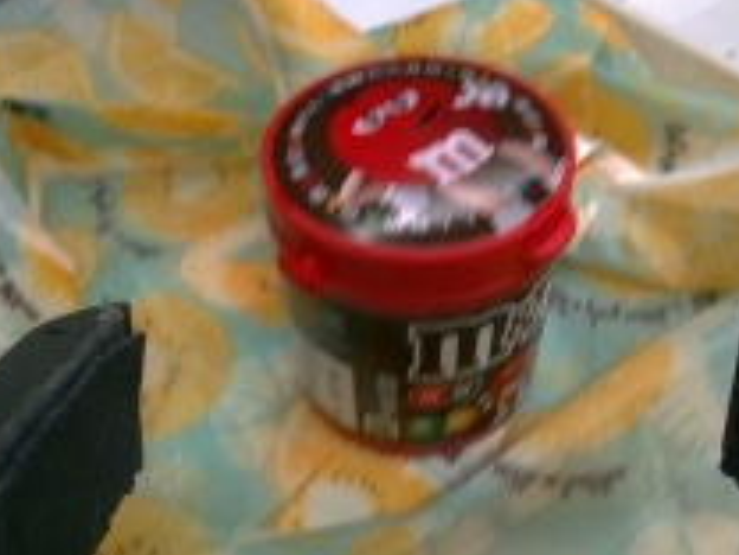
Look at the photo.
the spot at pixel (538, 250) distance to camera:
5.8 inches
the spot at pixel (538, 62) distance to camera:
8.9 inches
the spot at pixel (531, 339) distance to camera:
6.8 inches
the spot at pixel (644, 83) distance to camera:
8.7 inches
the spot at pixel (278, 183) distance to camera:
6.0 inches
